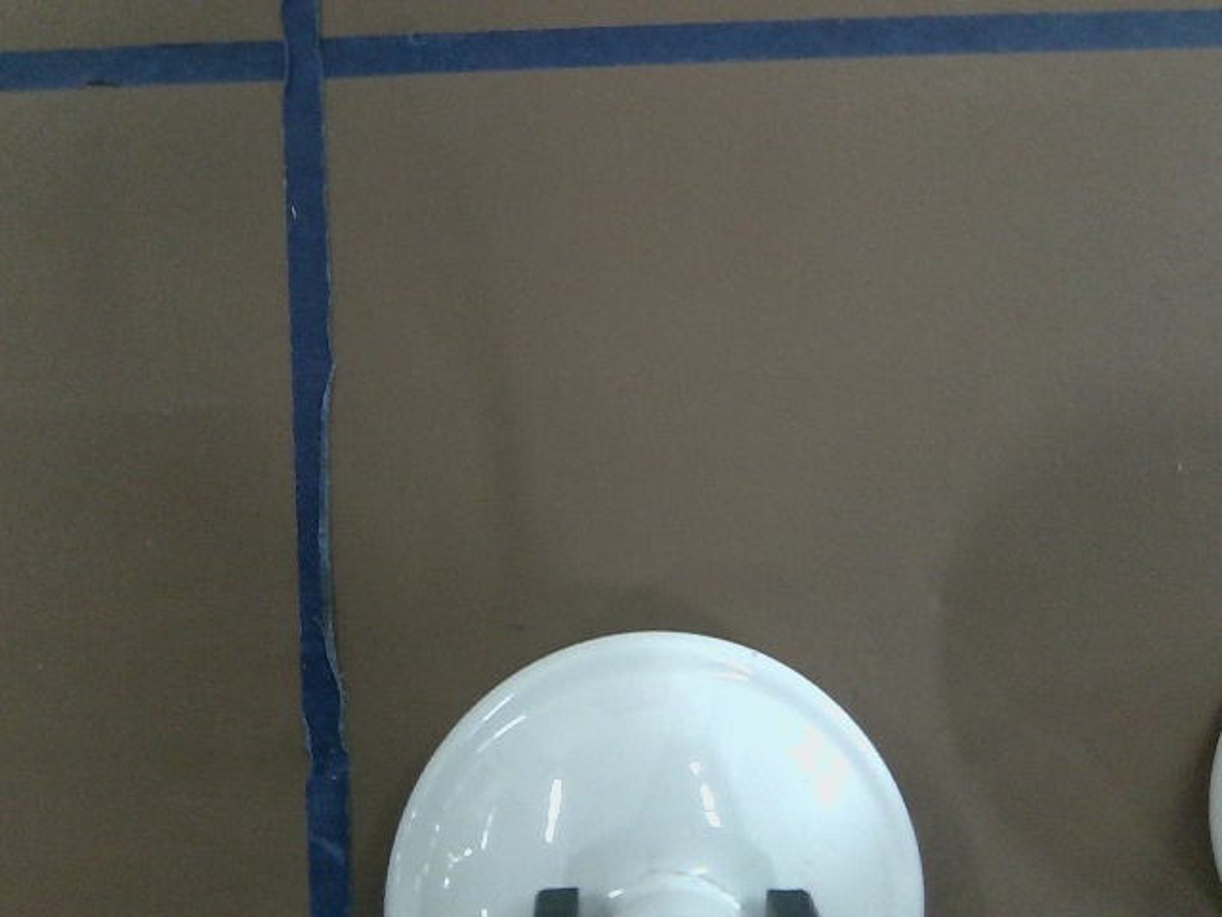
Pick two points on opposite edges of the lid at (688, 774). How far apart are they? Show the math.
Real span ≈ 10.1 cm
Endpoints: (421, 774), (890, 774)
Span in pixels = 890 − 421 = 469 px
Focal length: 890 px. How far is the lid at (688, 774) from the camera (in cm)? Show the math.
Depth = focal length × real span ÷ span in pixels = 890 × 10.1 ÷ 469 = 19.2 cm
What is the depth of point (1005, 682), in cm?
20.0
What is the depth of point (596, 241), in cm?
20.4
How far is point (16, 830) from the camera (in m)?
0.19
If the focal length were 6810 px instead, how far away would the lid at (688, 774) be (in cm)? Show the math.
Depth = focal length × real span ÷ span in pixels = 6810 × 10.1 ÷ 469 = 146.7 cm
